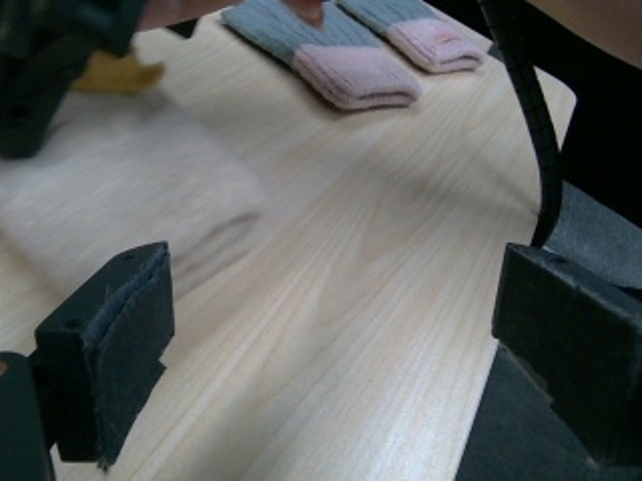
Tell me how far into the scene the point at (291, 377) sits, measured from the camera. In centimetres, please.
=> around 15.3 centimetres
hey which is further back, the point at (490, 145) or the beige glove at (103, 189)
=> the point at (490, 145)
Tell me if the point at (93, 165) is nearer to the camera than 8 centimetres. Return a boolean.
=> false
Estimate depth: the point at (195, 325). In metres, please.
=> around 0.153 metres
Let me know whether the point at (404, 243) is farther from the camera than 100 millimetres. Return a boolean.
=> true
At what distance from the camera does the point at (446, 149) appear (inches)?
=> around 11.1 inches
